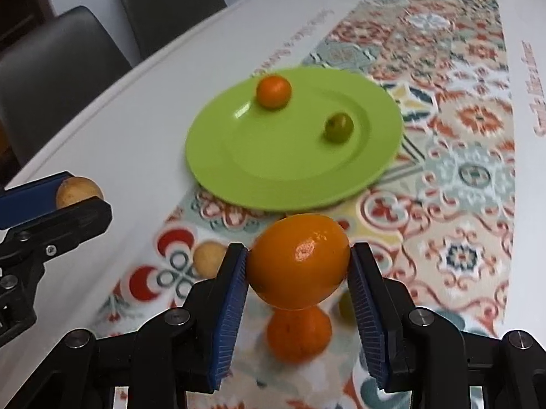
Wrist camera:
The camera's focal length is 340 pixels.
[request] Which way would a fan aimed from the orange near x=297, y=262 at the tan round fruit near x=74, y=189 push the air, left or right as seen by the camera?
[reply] Left.
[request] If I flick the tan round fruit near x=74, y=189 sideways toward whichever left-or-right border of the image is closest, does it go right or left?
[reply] Left.
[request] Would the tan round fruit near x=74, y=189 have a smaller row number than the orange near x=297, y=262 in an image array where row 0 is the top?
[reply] Yes.
